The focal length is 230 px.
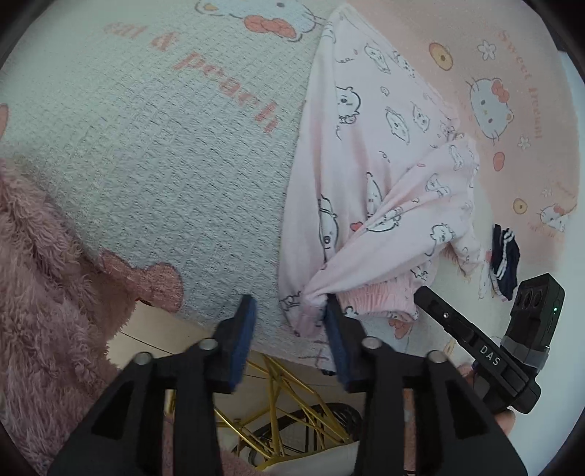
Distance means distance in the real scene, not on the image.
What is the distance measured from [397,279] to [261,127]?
15.0 cm

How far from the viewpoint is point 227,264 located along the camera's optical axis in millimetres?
120

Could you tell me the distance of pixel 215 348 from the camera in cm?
7.4

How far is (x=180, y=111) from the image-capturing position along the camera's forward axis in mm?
101

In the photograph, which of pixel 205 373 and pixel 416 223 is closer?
pixel 205 373

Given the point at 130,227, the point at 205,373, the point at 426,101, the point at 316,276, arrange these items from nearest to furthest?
the point at 205,373 → the point at 130,227 → the point at 316,276 → the point at 426,101

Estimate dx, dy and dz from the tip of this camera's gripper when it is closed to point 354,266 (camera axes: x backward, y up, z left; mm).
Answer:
(-9, 20, -42)

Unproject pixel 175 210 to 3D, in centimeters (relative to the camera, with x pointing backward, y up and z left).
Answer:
(-10.6, 1.7, 5.8)

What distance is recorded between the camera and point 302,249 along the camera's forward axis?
0.448 ft

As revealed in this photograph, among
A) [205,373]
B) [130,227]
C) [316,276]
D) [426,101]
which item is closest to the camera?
[205,373]

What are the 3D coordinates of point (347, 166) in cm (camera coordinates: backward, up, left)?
(-15.0, 5.4, -4.2)

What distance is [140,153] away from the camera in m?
0.093

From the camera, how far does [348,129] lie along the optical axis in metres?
0.150

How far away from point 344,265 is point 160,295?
10.9 cm

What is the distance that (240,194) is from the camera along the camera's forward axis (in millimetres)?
121

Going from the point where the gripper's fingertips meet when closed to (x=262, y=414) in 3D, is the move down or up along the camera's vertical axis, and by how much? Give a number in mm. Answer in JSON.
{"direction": "down", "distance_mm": 664}

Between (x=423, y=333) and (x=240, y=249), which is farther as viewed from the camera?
(x=423, y=333)

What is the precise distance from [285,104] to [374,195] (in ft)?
0.303

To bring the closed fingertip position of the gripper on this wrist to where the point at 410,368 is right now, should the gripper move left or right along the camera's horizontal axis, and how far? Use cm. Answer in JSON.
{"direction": "right", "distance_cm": 4.5}

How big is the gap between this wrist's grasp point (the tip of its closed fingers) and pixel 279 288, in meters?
0.010

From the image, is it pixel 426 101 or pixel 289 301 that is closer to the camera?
pixel 289 301

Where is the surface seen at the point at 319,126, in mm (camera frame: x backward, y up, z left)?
(-138, 78, -21)

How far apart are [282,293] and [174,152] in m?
0.102

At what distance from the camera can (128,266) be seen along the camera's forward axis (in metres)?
0.097

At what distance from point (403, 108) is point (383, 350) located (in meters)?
0.232

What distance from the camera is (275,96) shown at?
127 mm

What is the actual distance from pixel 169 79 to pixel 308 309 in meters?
0.164
